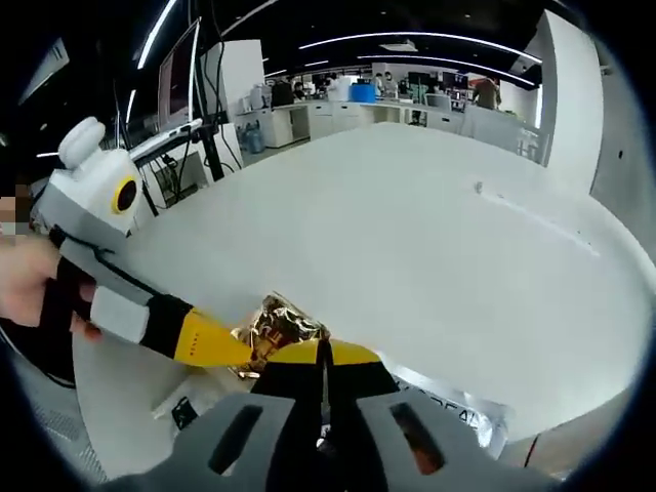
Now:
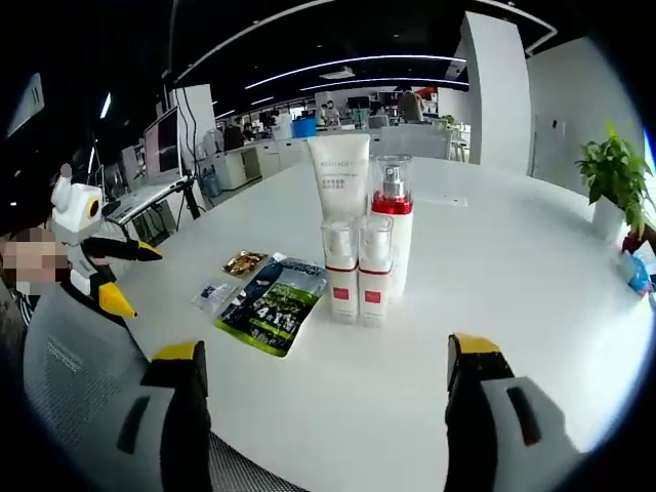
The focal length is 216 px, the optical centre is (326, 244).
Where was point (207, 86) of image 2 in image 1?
[258, 41]
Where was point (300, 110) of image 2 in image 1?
[356, 78]
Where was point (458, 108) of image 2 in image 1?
[520, 105]
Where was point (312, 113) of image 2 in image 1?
[368, 82]
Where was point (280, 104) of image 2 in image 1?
[335, 69]
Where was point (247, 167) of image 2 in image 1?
[295, 126]
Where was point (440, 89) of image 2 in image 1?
[502, 82]
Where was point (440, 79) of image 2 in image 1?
[504, 72]
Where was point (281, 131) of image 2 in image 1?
[337, 93]
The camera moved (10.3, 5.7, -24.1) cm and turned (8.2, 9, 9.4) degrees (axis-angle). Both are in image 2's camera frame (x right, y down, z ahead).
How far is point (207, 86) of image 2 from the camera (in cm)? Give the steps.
Same point in image 1: (258, 41)
Lens distortion: too large to triangulate
Depth ≈ 315.4 cm
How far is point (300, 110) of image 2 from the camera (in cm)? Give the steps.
Same point in image 1: (356, 78)
Lens distortion: too large to triangulate
Depth ≈ 477.7 cm
